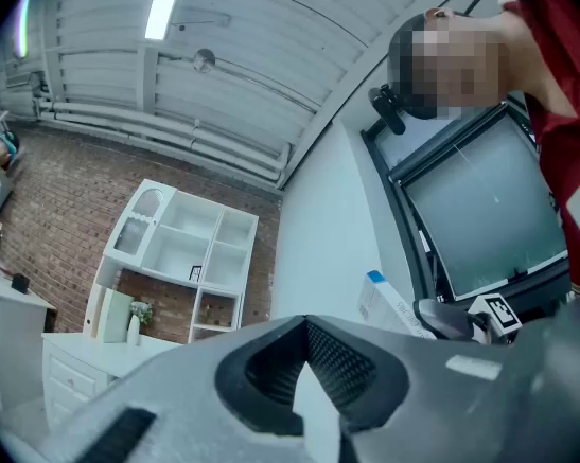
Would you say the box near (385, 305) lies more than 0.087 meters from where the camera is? yes
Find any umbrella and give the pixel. No umbrella in view, so I can't say.
